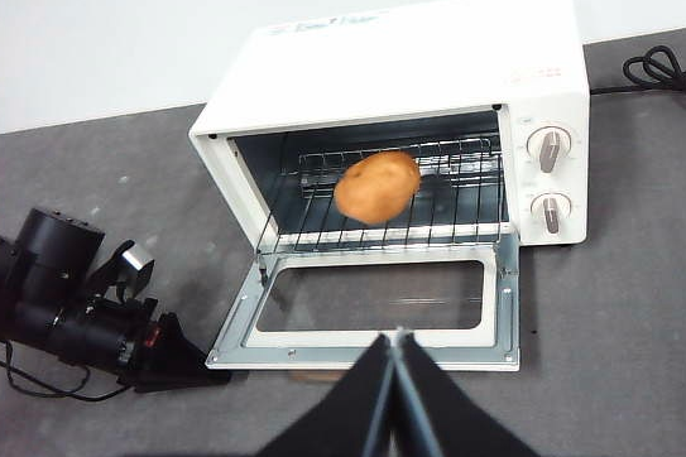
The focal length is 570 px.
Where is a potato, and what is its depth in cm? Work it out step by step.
Location: (378, 184)
Edges: (337, 209), (418, 168)
Size in the image = sqrt((418 - 337)^2 + (209 - 168)^2) = 91 px
True size ≈ 8.9 cm
Distance = focal length * true size / size in the image = 570 * 8.9 / 91 = 55.7 cm
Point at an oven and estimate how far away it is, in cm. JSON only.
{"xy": [402, 49], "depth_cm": 55.4}
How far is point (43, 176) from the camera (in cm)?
92.2
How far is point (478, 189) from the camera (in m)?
0.63
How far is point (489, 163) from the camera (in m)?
0.66
